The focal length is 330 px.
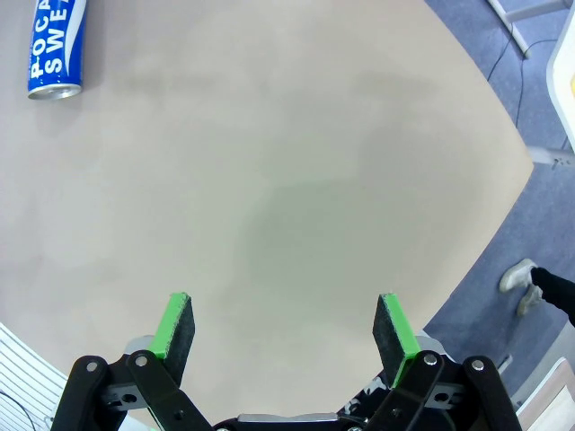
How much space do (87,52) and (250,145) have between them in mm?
184

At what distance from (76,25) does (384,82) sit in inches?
11.43

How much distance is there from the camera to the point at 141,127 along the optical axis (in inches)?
10.15

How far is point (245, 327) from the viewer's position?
12.64 inches

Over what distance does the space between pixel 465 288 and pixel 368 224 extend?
4.669 ft

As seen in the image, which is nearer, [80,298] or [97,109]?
[97,109]

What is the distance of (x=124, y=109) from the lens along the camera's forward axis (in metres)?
0.251

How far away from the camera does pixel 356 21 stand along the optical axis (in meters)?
0.272

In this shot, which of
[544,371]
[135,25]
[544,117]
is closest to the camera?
[135,25]

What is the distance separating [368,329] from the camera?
35.4 cm

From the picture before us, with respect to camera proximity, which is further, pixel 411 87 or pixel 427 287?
pixel 427 287

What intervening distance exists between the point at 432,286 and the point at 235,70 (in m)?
0.321

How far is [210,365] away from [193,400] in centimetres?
6.0

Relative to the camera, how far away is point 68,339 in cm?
28.5

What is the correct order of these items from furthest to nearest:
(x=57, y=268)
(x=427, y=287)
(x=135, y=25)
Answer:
(x=427, y=287) > (x=57, y=268) > (x=135, y=25)

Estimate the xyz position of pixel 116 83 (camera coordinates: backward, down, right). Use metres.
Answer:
(-0.244, -0.124, -0.154)

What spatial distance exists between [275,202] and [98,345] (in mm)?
248

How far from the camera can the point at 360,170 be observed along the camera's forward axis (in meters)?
0.307

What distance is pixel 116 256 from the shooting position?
0.278 metres

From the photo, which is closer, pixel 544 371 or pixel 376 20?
pixel 376 20

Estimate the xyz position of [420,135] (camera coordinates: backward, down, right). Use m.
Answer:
(-0.311, -0.091, 0.138)

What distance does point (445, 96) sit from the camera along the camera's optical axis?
0.307 meters

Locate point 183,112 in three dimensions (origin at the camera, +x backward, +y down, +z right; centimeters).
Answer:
(-26.3, -9.6, -9.2)
